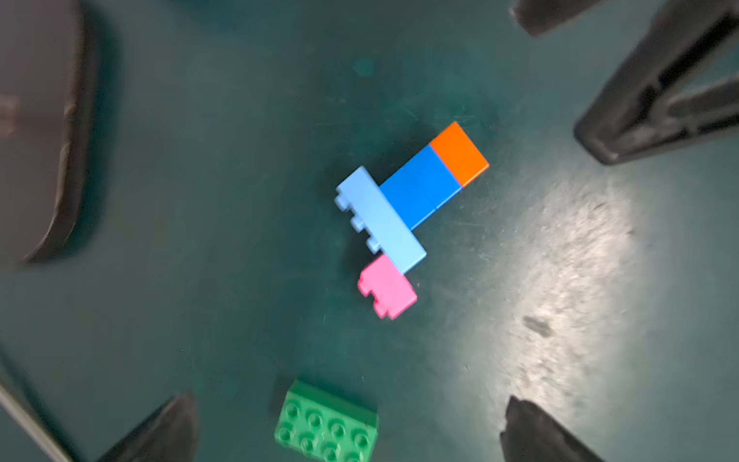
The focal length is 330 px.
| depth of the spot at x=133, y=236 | 23.6 centimetres. |
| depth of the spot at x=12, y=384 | 24.4 centimetres. |
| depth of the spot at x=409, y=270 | 22.3 centimetres. |
